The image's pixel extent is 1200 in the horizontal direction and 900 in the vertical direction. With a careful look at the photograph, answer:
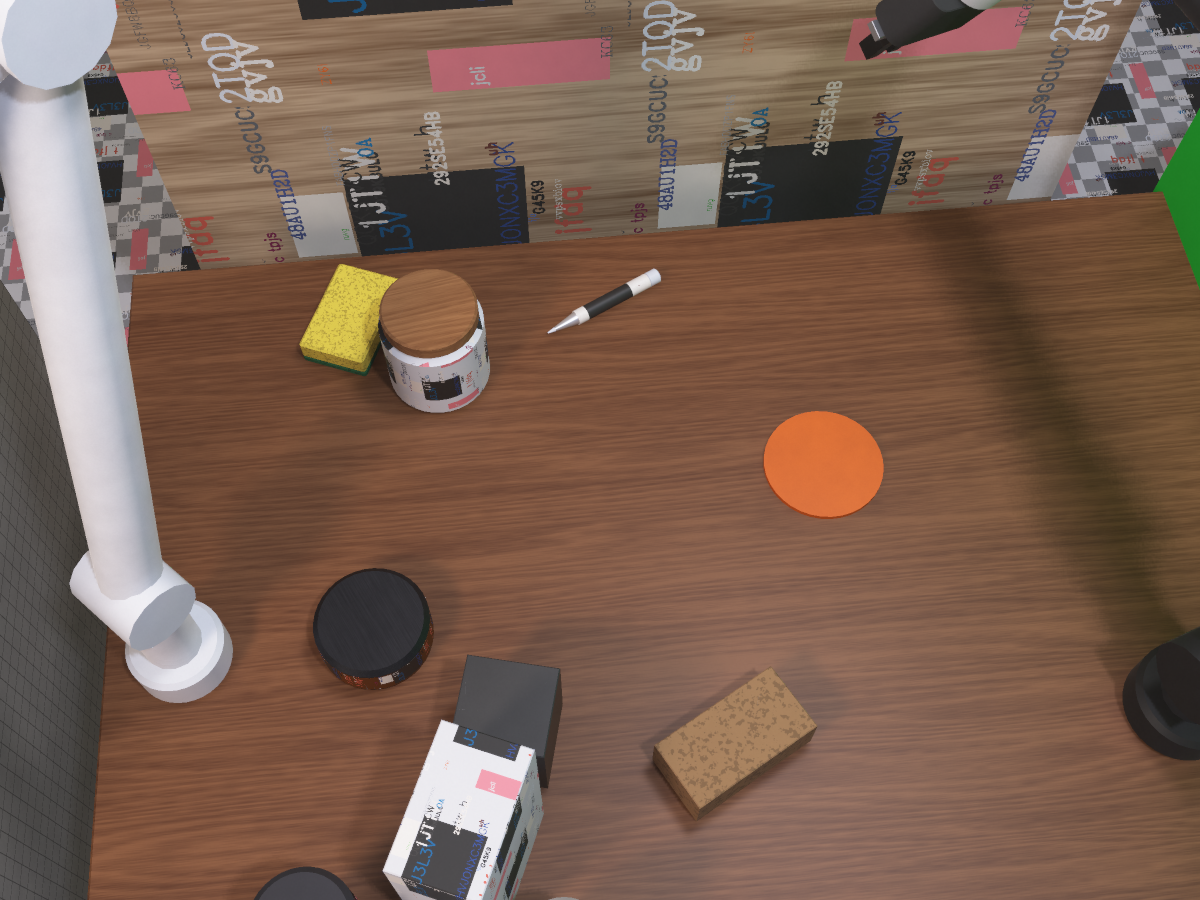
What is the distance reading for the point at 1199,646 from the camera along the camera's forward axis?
0.892 metres

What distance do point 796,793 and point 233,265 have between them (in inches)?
34.11

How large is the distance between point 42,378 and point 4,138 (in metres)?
0.726

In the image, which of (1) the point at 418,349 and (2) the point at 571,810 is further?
(1) the point at 418,349

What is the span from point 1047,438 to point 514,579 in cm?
44.5

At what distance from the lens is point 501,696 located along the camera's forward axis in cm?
91.6

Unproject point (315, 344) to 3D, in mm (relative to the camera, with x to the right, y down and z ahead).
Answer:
(-232, -86, 1114)

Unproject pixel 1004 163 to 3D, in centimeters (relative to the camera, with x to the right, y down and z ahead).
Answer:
(43.4, -30.7, 146.2)

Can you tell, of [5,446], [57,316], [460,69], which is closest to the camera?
[57,316]

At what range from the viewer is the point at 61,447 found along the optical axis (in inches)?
51.06

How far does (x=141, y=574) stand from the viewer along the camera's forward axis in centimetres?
85.3

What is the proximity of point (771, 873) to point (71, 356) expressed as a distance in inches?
22.45

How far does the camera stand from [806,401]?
111.7 centimetres

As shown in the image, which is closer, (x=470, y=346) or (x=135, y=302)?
(x=470, y=346)

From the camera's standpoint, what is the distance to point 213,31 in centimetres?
118.8

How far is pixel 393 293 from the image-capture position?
41.37 inches

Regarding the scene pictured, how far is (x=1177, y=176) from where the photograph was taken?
1.192 meters
